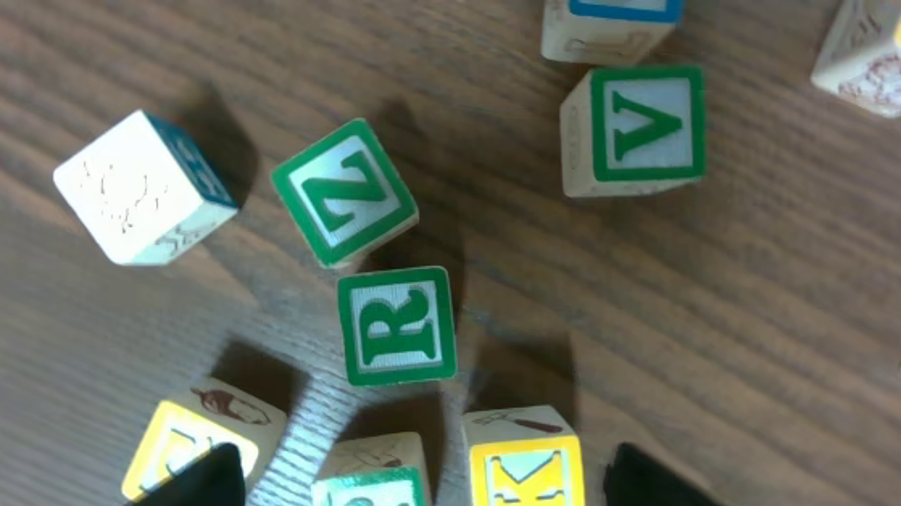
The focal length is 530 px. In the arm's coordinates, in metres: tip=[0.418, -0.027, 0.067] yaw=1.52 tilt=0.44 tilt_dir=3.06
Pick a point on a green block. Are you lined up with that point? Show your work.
Green block: pixel (394, 303)
Where the gripper would land: (414, 389)
Gap right in the image ~ -0.005 m
Gap up in the image ~ 0.029 m
Image right, in the arm's axes = (cos(yaw), sin(yaw)) = (cos(1.52), sin(1.52)) = (0.051, 0.999)
Image up, in the arm's axes = (-sin(yaw), cos(yaw)) = (-0.999, 0.051)
Move = gap right * image right + gap up * image up = -0.005 * (0.051, 0.999) + 0.029 * (-0.999, 0.051) = (-0.029, -0.004) m
Goal = tip + move = (0.418, -0.027) + (-0.029, -0.004) = (0.389, -0.031) m
Distance to move = sqrt((-0.029)**2 + (-0.004)**2) = 0.029 m
Lined up (within 0.02 m)? 0.029 >= 0.02, so no
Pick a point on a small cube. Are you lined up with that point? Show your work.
Small cube: pixel (519, 440)
Where the gripper would land: (414, 389)
Gap right in the image ~ 0.028 m
Gap up in the image ~ -0.008 m
Image right, in the arm's axes = (cos(yaw), sin(yaw)) = (cos(1.52), sin(1.52)) = (0.051, 0.999)
Image up, in the arm's axes = (-sin(yaw), cos(yaw)) = (-0.999, 0.051)
Move = gap right * image right + gap up * image up = 0.028 * (0.051, 0.999) + (-0.008) * (-0.999, 0.051) = (0.009, 0.028) m
Goal = tip + move = (0.418, -0.027) + (0.009, 0.028) = (0.427, 0.001) m
Distance to move = sqrt(0.009**2 + 0.028**2) = 0.029 m
Lined up (within 0.02 m)? 0.029 >= 0.02, so no
